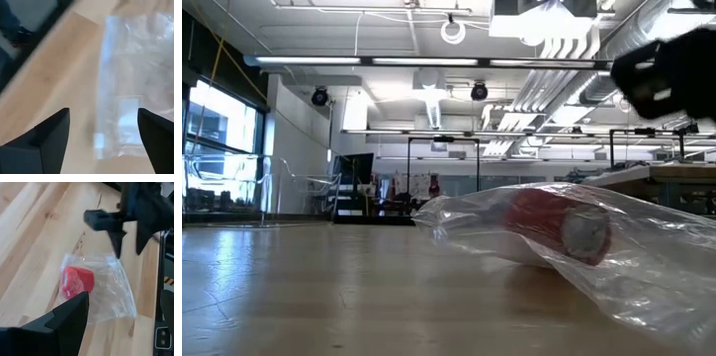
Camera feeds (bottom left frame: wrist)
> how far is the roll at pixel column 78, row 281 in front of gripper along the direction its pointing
19.1 centimetres
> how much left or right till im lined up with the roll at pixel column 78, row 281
7.2 centimetres left
